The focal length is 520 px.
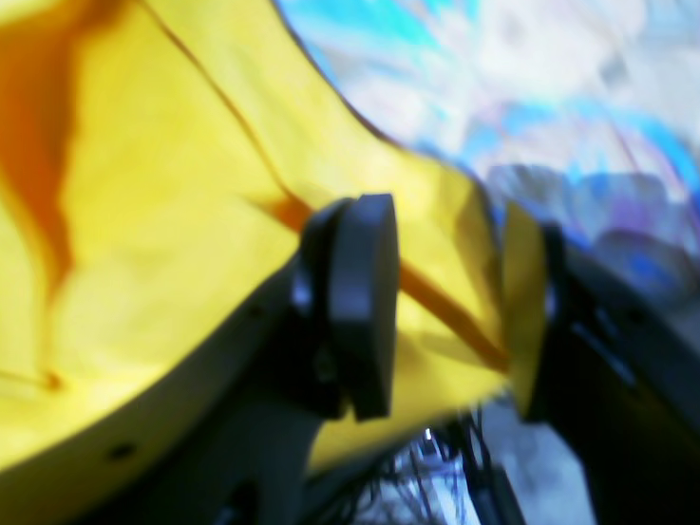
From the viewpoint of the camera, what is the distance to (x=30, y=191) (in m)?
0.25

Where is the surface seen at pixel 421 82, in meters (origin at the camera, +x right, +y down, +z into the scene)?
(0.024, -0.060, 0.171)

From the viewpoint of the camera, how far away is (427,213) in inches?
6.62

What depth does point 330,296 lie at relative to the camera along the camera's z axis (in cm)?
8.6

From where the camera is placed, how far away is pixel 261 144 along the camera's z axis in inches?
7.90

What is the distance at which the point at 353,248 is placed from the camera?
88mm

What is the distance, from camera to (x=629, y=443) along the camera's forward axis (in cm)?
6.5

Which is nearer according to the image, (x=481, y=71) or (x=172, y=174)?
(x=481, y=71)

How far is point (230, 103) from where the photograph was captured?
0.676 feet

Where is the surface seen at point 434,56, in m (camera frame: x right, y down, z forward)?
(0.028, -0.067, 0.168)

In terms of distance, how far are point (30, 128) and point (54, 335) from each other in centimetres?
9.1

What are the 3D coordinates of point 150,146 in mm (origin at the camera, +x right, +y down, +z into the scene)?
(-78, -46, 226)

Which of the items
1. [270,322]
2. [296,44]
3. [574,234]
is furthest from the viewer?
[296,44]

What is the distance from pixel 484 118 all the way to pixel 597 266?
0.289ft

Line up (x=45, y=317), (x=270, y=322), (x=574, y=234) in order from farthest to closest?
(x=45, y=317) → (x=574, y=234) → (x=270, y=322)

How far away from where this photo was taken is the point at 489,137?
0.16 metres

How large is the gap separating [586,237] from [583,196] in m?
0.01

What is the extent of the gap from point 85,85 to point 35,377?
126mm

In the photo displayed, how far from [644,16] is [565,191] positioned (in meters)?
0.05

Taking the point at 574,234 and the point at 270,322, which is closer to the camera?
the point at 270,322

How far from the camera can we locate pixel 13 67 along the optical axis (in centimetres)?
25.7

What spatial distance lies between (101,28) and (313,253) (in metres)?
0.20
